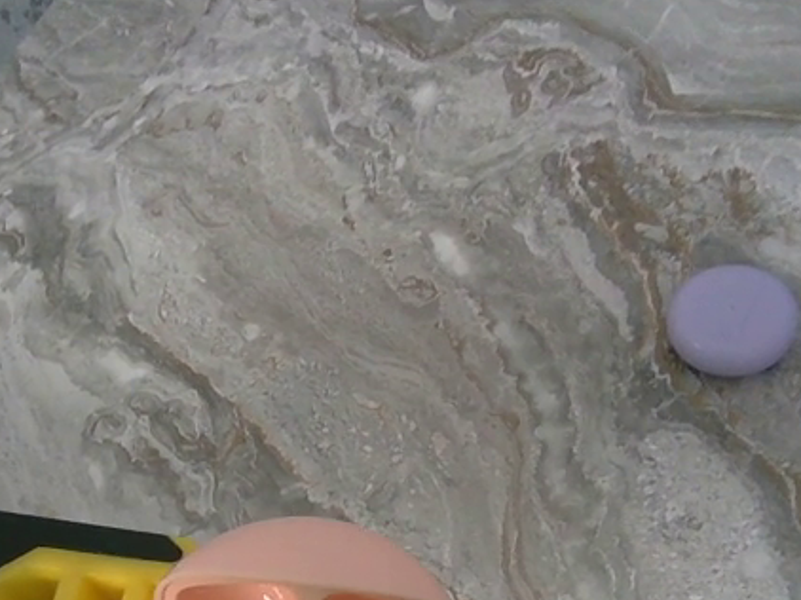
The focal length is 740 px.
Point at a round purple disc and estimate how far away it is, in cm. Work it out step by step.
Pixel: (733, 319)
Endpoints: (732, 264), (732, 376)
Span in the image = 376 - 264 = 112 px
True span ≈ 4.8 cm
Depth = focal length × true span / span in the image = 740 × 4.8 / 112 = 31.7 cm
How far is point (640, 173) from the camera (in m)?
0.36
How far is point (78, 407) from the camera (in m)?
0.43
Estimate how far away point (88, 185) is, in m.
0.50
